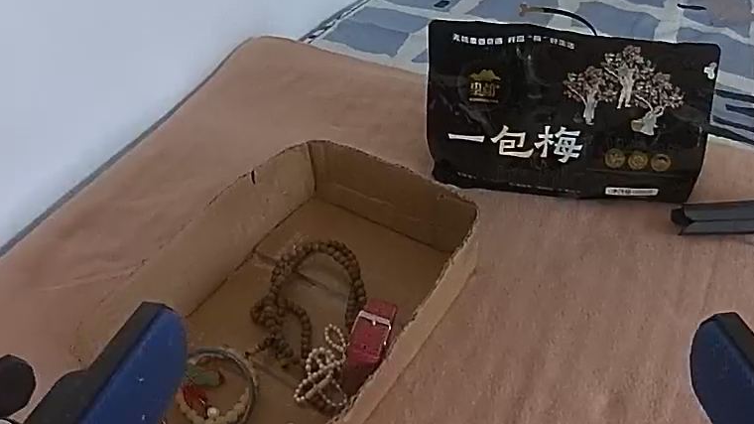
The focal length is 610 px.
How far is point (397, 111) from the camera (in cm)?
62.4
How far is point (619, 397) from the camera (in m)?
0.36
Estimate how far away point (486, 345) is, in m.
0.40
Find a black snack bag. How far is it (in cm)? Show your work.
Position in the image: (529, 109)
Endpoints: (428, 98), (707, 125)
Size in pixels = sqrt((707 - 428)**2 + (125 - 98)**2) = 280 px
Actual size ~ 23.3 cm
Depth = focal length * actual size / size in pixels = 610 * 23.3 / 280 = 50.8 cm
